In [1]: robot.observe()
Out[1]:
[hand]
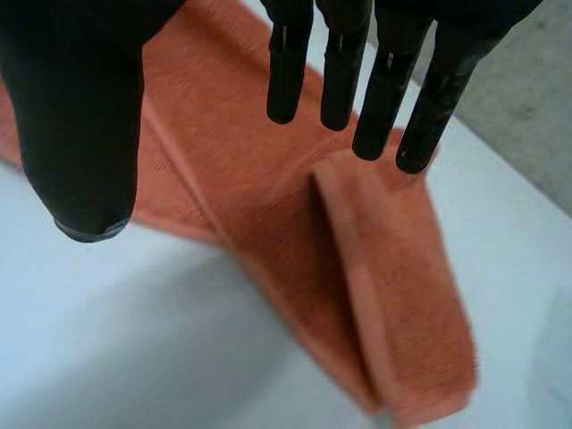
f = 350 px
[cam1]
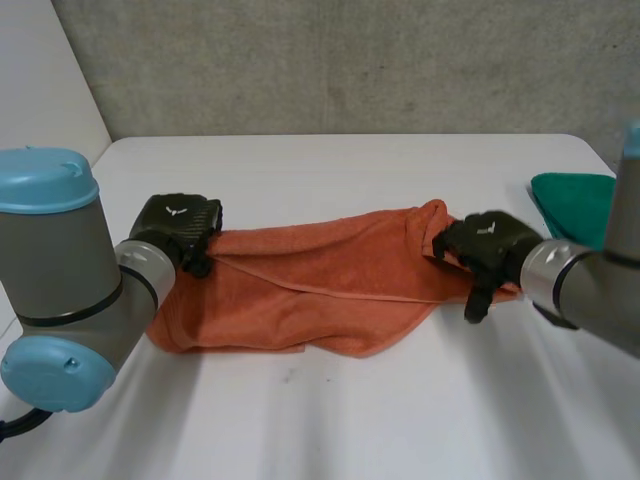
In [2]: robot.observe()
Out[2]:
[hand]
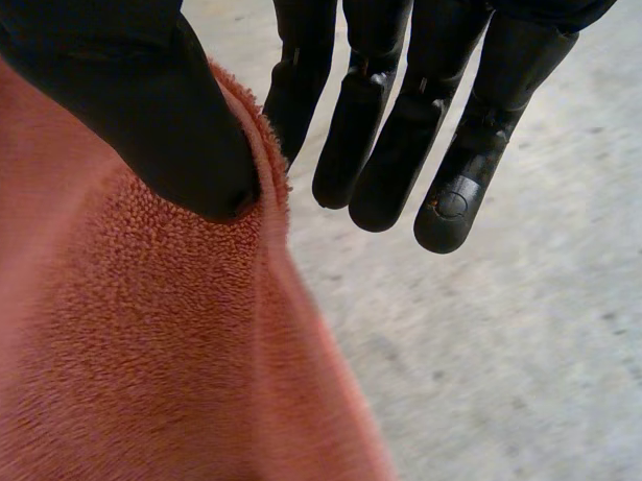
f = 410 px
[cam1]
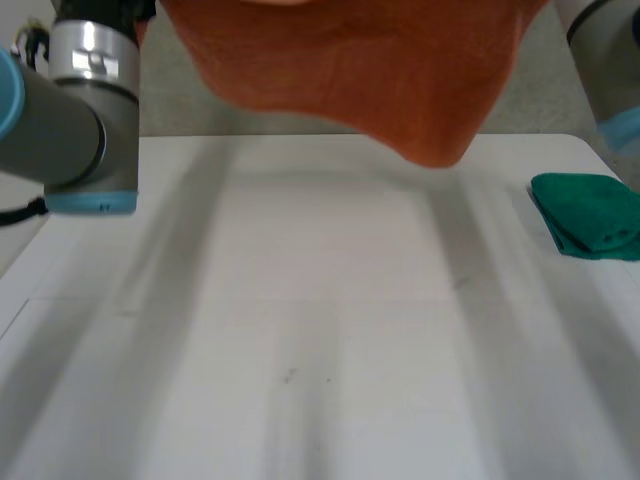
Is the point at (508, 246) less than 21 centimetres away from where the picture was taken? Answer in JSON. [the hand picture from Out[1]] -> {"value": false}
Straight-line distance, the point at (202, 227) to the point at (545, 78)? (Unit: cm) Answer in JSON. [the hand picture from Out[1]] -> {"value_cm": 57.1}
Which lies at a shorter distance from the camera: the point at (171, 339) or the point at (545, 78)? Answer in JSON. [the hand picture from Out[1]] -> {"value": "point at (171, 339)"}
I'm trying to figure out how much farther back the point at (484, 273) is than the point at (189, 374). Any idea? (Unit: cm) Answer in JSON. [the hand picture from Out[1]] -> {"value_cm": 16.1}
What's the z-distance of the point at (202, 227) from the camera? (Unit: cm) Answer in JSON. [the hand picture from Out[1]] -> {"value_cm": 23.0}
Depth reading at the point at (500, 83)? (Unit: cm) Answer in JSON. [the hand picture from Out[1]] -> {"value_cm": 56.1}
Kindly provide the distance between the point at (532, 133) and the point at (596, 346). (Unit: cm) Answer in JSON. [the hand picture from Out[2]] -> {"value_cm": 34.1}
